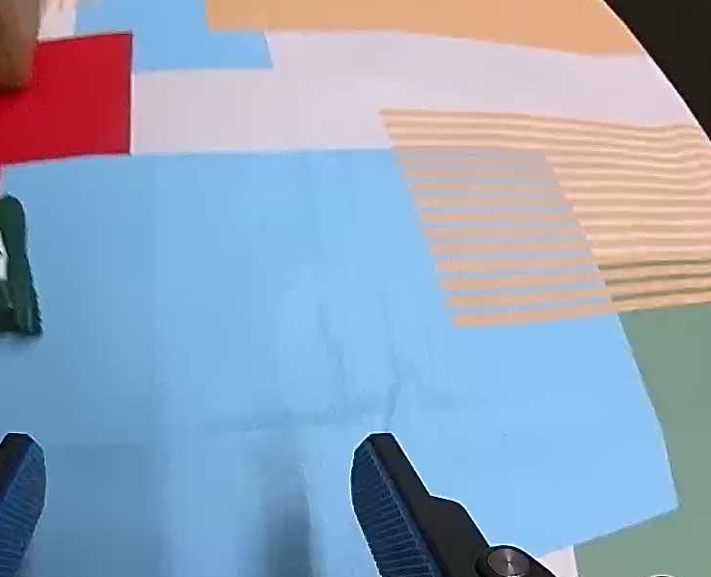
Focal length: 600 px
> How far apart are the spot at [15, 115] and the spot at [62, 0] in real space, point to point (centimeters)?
The spot at [15, 115] and the spot at [62, 0] sit about 9.2 cm from each other.
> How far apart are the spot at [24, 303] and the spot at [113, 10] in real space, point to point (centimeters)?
The spot at [24, 303] and the spot at [113, 10] sit about 17.2 cm from each other.
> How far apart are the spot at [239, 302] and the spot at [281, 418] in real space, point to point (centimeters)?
The spot at [239, 302] and the spot at [281, 418] sit about 3.9 cm from each other.
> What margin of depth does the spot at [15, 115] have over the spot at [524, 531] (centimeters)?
The camera's distance to the spot at [15, 115] is greater than its distance to the spot at [524, 531] by 4.1 cm.
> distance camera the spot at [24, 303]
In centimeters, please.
The range from the camera to the spot at [24, 303] is 15.1 cm.
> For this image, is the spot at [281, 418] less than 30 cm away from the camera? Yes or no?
Yes
